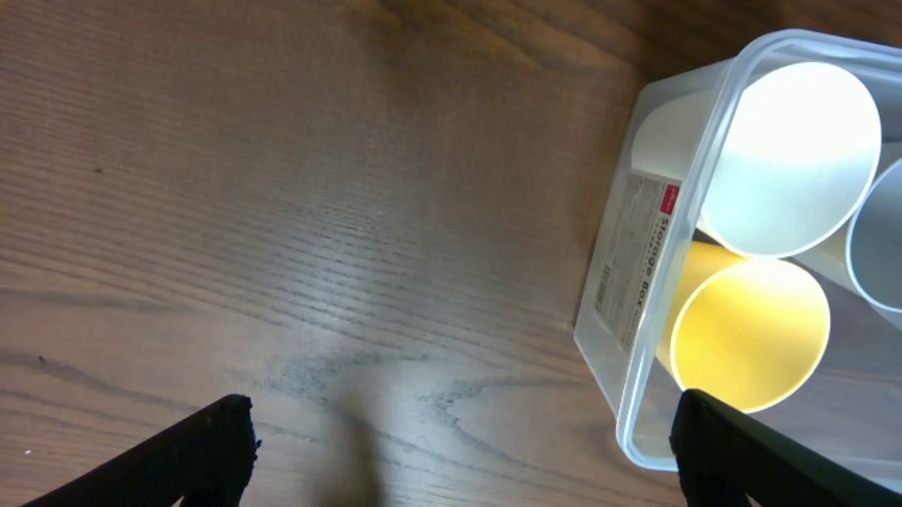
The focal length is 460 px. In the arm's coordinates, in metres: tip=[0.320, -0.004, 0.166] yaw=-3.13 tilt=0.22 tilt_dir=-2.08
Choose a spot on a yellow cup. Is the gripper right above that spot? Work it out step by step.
Yellow cup: pixel (747, 331)
Going straight down, the gripper lands at: (420, 231)
Error right in the image: about 0.165 m
Error up in the image: about -0.041 m
Image right, in the arm's axes = (cos(yaw), sin(yaw)) = (cos(-3.13), sin(-3.13)) = (-1.000, -0.012)
Image up, in the arm's axes = (-sin(yaw), cos(yaw)) = (0.012, -1.000)
Move = error right * image right + error up * image up = 0.165 * (-1.000, -0.012) + (-0.041) * (0.012, -1.000) = (-0.165, 0.039) m
Target = tip + move = (0.320, -0.004) + (-0.165, 0.039) = (0.155, 0.035) m
Length of the move = sqrt((-0.165)^2 + 0.039^2) = 0.170 m
Lined up (within 0.02 m)? 0.170 >= 0.02, so no
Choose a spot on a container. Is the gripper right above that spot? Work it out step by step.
Container: pixel (840, 414)
Going straight down, the gripper lands at: (420, 231)
Error right in the image: about 0.308 m
Error up in the image: about -0.143 m
Image right, in the arm's axes = (cos(yaw), sin(yaw)) = (cos(-3.13), sin(-3.13)) = (-1.000, -0.012)
Image up, in the arm's axes = (-sin(yaw), cos(yaw)) = (0.012, -1.000)
Move = error right * image right + error up * image up = 0.308 * (-1.000, -0.012) + (-0.143) * (0.012, -1.000) = (-0.310, 0.139) m
Target = tip + move = (0.320, -0.004) + (-0.310, 0.139) = (0.010, 0.135) m
Length of the move = sqrt((-0.310)^2 + 0.139^2) = 0.340 m
Lined up (within 0.02 m)? 0.340 >= 0.02, so no
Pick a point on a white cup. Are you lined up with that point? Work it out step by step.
White cup: pixel (797, 164)
Going straight down, the gripper lands at: (420, 231)
Error right in the image: about 0.155 m
Error up in the image: about 0.045 m
Image right, in the arm's axes = (cos(yaw), sin(yaw)) = (cos(-3.13), sin(-3.13)) = (-1.000, -0.012)
Image up, in the arm's axes = (-sin(yaw), cos(yaw)) = (0.012, -1.000)
Move = error right * image right + error up * image up = 0.155 * (-1.000, -0.012) + 0.045 * (0.012, -1.000) = (-0.154, -0.047) m
Target = tip + move = (0.320, -0.004) + (-0.154, -0.047) = (0.166, -0.051) m
Length of the move = sqrt((-0.154)^2 + (-0.047)^2) = 0.161 m
Lined up (within 0.02 m)? 0.161 >= 0.02, so no
